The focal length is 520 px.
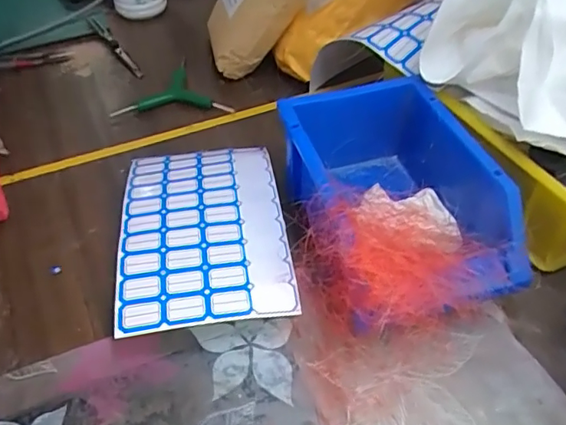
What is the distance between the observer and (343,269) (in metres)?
0.309

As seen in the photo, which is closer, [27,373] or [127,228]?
[27,373]

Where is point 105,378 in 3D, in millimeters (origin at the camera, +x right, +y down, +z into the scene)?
(-114, 106, 335)

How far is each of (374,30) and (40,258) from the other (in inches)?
13.40

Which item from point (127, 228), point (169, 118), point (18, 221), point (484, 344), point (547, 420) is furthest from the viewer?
point (169, 118)

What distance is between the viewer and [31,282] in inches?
15.29

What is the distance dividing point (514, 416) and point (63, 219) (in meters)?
0.361

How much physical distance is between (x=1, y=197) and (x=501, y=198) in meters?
0.389

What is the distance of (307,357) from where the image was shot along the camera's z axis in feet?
1.126

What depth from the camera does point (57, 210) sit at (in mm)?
441

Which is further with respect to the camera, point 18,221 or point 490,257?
point 18,221

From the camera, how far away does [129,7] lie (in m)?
0.675

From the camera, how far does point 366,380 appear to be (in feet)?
1.098

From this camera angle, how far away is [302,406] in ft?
1.057

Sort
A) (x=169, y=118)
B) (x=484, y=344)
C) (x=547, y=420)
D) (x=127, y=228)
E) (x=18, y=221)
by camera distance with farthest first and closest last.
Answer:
(x=169, y=118) > (x=18, y=221) > (x=127, y=228) > (x=484, y=344) > (x=547, y=420)

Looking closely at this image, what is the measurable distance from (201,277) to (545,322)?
0.774 feet

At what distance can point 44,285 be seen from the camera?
1.272 ft

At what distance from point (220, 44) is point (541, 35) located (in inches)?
12.61

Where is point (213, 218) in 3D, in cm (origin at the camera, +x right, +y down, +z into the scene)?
(-5.3, 0.4, 39.6)

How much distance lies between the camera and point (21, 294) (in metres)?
0.383

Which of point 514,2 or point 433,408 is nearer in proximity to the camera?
point 433,408

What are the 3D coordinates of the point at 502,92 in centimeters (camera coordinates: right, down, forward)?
(17.6, -9.6, 42.3)

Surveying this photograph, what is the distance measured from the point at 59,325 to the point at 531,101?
1.163ft
